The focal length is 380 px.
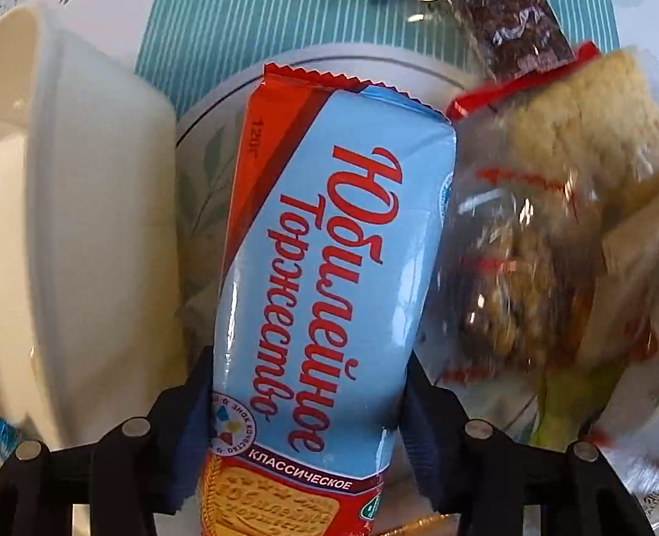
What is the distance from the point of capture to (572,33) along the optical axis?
0.120m

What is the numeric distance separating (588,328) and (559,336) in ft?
0.038

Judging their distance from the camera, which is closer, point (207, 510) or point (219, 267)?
point (207, 510)

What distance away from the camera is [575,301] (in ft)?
0.350

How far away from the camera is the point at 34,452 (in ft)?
0.188

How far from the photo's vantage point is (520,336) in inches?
4.54

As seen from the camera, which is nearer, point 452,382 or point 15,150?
point 452,382

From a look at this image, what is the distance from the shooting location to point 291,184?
8.9cm

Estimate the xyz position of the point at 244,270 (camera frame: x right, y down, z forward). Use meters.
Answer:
(-0.020, 0.001, 0.090)

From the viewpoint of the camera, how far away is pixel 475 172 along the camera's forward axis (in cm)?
11.0

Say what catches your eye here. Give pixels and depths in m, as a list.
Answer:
- dark date pack (515, 21): 0.105 m
- white plastic bin (8, 237): 0.174 m
- patterned plate (206, 138): 0.150 m

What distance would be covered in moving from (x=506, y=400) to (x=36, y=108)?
194 mm

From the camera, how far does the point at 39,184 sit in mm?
70

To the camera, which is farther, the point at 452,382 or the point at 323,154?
the point at 452,382

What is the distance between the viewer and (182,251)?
0.158 meters

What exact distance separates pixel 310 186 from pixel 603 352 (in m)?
0.111

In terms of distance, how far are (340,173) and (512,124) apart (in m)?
0.067

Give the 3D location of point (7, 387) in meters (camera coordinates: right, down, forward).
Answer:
(-0.233, 0.090, 0.194)
